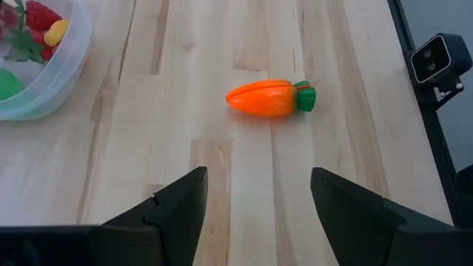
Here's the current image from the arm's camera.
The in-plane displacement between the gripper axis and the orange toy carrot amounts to 2 centimeters right and 1 centimeter up.
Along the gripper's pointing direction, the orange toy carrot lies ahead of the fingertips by 14 centimeters.
